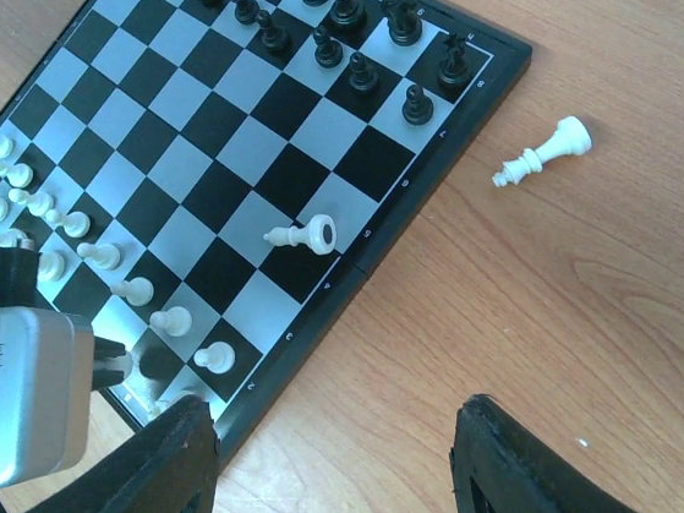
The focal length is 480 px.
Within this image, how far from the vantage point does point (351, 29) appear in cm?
26.6

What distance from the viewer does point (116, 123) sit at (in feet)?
0.968

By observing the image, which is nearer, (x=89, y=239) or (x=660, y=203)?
(x=660, y=203)

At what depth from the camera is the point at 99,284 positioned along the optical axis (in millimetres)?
274

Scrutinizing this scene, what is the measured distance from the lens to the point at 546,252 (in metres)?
0.234

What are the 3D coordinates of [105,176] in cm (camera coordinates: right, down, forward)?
(-14.5, -4.9, 28.8)

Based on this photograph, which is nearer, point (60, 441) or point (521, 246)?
point (60, 441)

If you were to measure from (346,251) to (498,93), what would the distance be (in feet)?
0.360

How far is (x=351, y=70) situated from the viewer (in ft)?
0.808

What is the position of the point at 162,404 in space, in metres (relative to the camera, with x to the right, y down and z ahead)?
(-0.095, 0.078, 0.250)

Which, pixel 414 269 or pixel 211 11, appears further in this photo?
pixel 211 11

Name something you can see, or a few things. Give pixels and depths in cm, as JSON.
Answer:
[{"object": "board", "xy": [340, 283], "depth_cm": 24.0}]

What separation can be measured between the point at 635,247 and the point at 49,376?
23.8cm

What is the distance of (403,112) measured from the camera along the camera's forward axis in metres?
0.247

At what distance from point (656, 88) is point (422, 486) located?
22.4 centimetres

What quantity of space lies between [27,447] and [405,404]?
6.62 inches

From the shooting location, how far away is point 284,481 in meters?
0.243

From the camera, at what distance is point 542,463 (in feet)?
0.211
